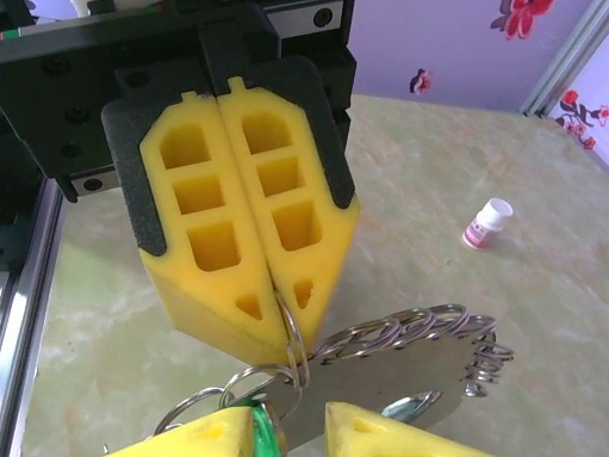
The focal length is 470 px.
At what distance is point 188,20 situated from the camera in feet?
0.376

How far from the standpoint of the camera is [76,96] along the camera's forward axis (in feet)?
0.384

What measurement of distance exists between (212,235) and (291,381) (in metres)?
0.037

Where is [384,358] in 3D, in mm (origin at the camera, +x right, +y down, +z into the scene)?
(19, 31, 111)

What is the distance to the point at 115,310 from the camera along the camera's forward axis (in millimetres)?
334

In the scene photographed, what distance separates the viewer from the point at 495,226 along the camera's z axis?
0.471m

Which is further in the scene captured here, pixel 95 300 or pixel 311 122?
pixel 95 300

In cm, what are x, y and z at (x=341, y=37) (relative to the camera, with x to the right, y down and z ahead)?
(1.1, -6.0, 14.8)

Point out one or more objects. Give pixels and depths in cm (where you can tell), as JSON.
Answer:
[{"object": "keyring", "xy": [298, 338]}, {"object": "small white vial", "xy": [486, 224], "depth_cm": 47.3}]

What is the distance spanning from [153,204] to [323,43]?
0.267 feet

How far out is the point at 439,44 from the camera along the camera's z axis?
0.738m

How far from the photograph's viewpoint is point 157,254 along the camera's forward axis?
96 millimetres

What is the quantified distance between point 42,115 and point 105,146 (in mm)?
20

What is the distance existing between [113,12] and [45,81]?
0.024 metres

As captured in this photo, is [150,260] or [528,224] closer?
[150,260]

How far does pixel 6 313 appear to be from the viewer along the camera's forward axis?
31.2 cm

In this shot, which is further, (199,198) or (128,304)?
(128,304)

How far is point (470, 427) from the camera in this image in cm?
34.4
